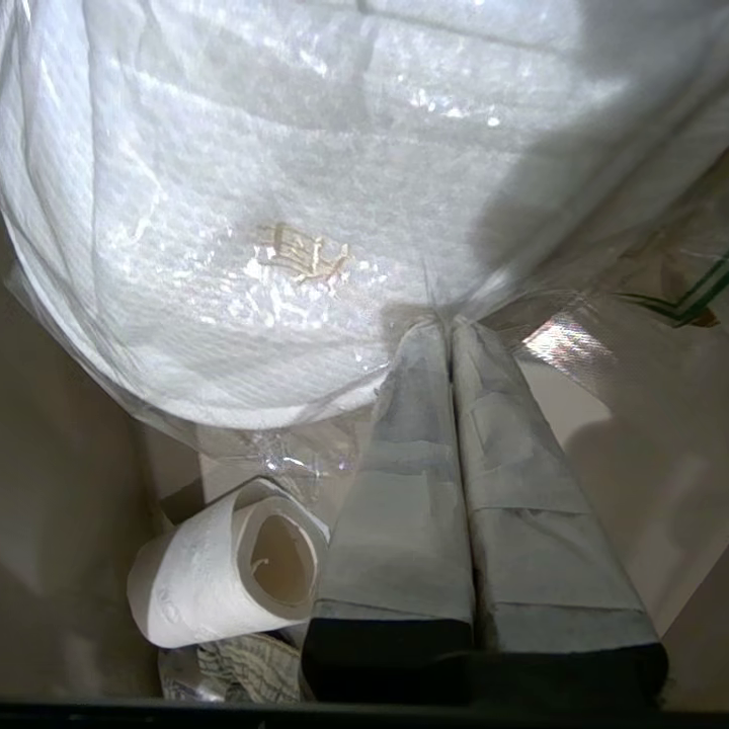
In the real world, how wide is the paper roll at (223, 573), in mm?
roughly 63 mm
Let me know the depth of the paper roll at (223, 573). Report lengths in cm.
The camera is 29.3 cm from the paper roll at (223, 573).
